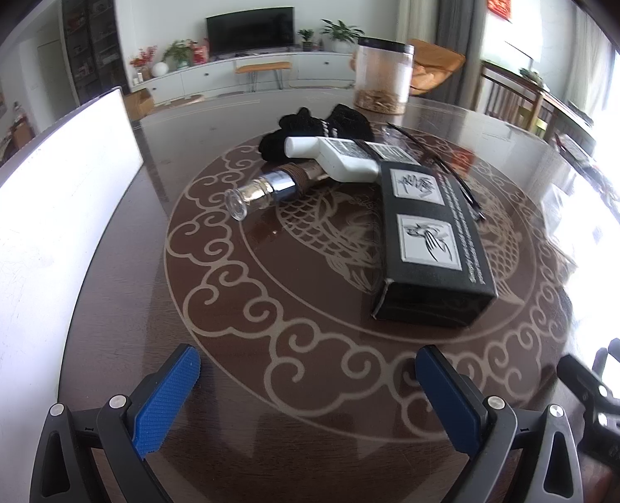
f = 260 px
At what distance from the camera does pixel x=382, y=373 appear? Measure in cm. 10.7cm
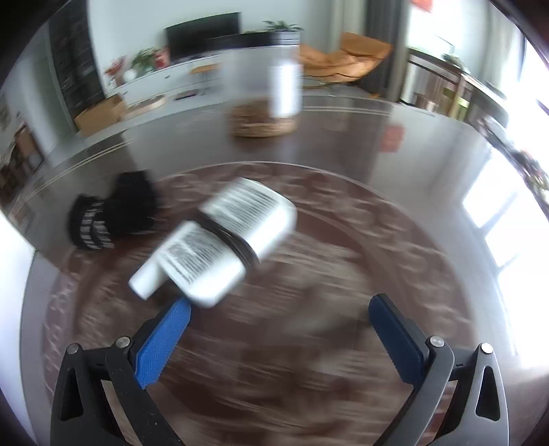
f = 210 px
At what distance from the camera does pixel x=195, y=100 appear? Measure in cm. 172.2cm
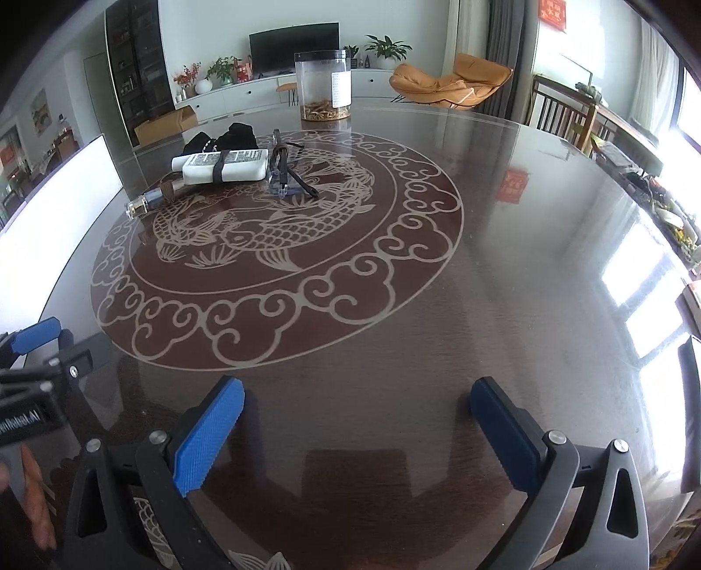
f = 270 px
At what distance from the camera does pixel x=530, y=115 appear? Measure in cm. 148.2cm
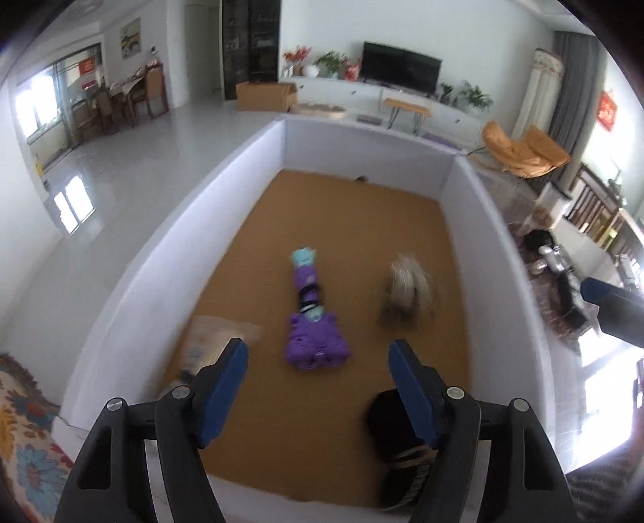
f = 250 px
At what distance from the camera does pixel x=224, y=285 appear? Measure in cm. 24.9cm
